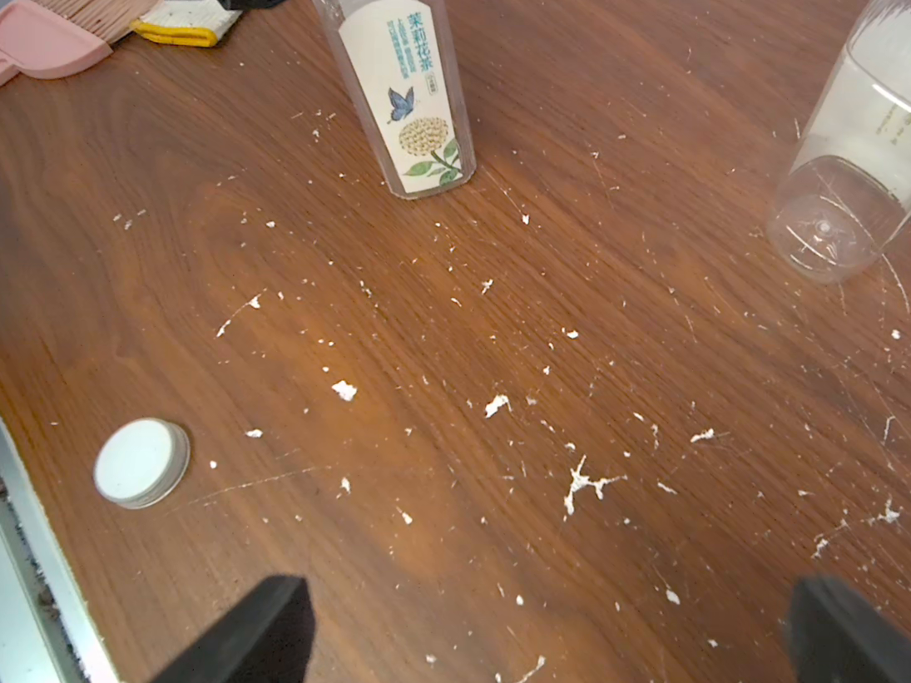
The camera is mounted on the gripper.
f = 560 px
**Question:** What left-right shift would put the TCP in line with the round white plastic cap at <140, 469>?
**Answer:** left by 0.198 metres

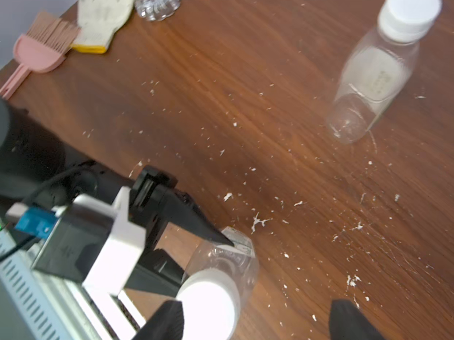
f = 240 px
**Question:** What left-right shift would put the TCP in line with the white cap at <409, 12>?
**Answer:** right by 0.130 metres

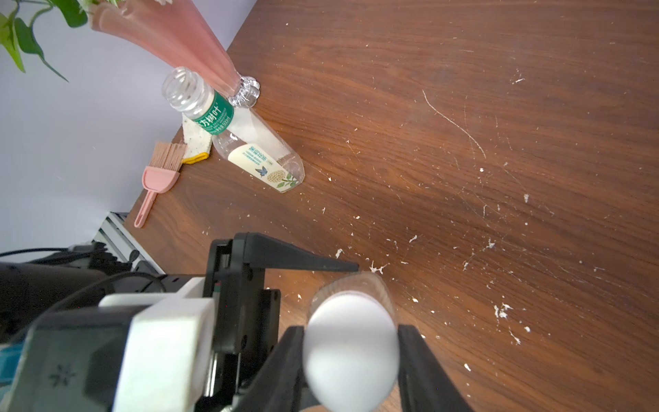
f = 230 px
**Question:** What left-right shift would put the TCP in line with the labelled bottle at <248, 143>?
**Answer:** left by 0.118 metres

